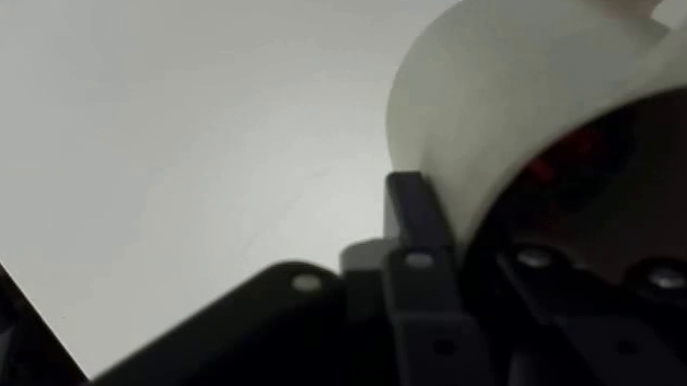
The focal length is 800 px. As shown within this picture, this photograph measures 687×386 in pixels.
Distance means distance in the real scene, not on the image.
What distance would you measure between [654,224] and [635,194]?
0.01 metres

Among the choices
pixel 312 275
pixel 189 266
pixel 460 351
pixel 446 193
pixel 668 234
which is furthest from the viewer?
pixel 189 266

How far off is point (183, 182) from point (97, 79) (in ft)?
0.23

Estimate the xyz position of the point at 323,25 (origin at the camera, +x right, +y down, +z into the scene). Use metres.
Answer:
(-0.009, -0.070, 0.332)

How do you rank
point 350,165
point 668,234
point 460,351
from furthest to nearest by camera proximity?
1. point 350,165
2. point 668,234
3. point 460,351

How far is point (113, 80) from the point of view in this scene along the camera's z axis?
390mm

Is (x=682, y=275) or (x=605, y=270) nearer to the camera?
(x=682, y=275)

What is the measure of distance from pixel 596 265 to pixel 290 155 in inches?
7.03

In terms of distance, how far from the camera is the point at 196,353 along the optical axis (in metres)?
0.10

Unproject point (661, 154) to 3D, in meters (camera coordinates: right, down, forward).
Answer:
(0.079, -0.010, 0.206)

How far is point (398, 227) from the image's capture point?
14.6cm

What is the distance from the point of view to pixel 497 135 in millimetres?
144

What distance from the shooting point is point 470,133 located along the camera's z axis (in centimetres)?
15.3

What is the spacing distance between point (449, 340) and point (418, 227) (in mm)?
42

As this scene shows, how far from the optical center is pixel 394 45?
0.32 meters

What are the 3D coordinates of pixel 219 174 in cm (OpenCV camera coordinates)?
(-5.9, -0.9, 37.9)

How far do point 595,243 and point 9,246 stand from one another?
1.169 ft

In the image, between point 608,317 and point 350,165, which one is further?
point 350,165

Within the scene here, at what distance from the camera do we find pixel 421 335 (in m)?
0.10

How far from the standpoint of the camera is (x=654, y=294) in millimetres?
122

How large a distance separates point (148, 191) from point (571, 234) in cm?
24.3

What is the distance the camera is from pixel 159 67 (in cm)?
37.5

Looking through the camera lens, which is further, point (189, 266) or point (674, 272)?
point (189, 266)
